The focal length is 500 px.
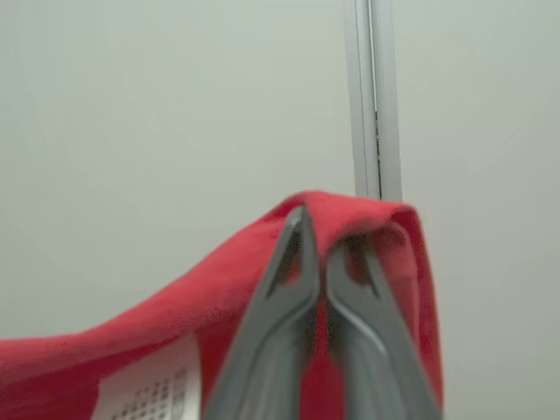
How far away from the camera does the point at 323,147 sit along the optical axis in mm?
782

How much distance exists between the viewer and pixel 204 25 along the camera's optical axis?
83.0cm

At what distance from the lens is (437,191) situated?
2.372 ft

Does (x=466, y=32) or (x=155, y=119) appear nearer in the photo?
(x=466, y=32)

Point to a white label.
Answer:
(140, 414)

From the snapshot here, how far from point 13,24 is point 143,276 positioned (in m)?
0.540

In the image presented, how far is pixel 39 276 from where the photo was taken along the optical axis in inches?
40.64

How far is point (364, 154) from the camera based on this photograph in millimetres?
751

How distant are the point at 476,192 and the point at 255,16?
0.439 metres

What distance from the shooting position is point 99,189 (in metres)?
0.952

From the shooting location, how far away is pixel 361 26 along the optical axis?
28.82 inches

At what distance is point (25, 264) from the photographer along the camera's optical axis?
1043 millimetres

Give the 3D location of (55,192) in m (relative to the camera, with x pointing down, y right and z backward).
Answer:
(-0.034, -0.422, -0.993)

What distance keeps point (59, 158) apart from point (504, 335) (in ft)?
2.732

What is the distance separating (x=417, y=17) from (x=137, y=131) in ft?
1.674

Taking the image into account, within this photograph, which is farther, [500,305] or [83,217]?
[83,217]

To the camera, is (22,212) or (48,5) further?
(22,212)

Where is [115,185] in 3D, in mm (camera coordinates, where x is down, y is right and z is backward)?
(-45, -293, -937)
